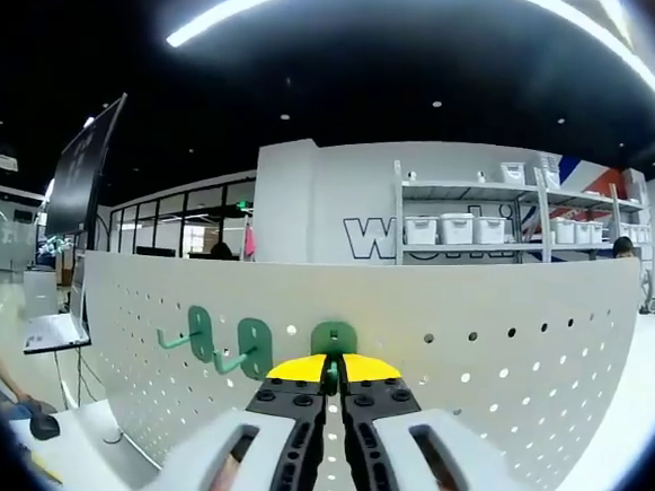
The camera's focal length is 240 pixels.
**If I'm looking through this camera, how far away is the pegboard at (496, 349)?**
It's about 3.9 in away.

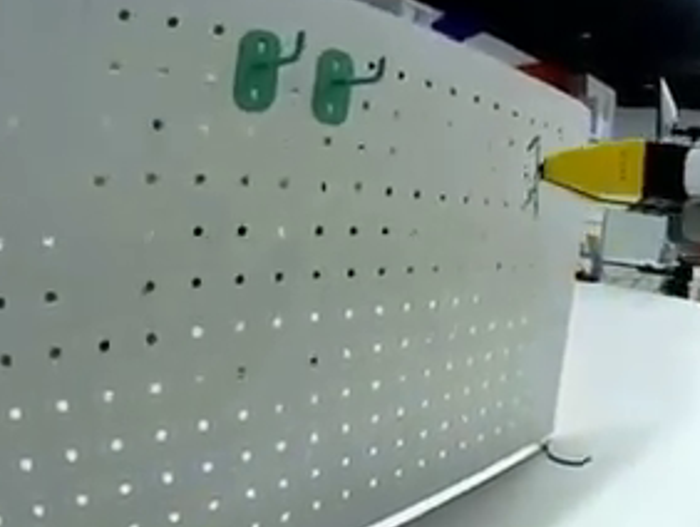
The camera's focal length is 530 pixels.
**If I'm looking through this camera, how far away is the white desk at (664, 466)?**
It's about 18.0 in away.

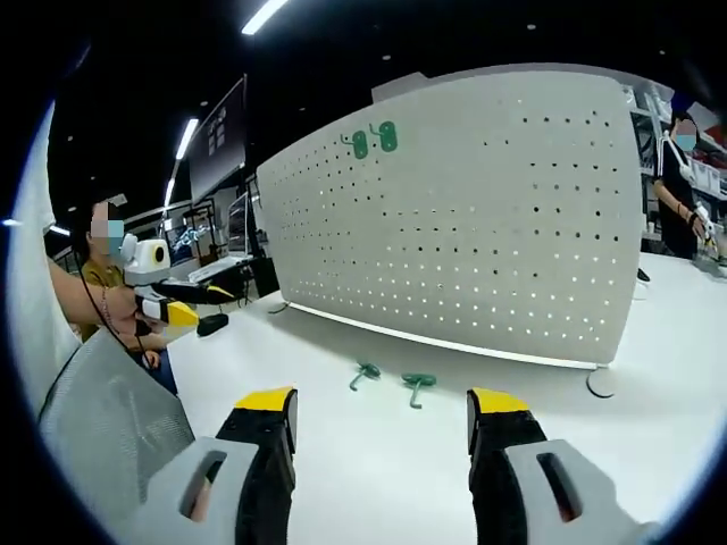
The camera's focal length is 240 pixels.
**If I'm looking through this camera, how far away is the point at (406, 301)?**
It's about 14.6 in away.

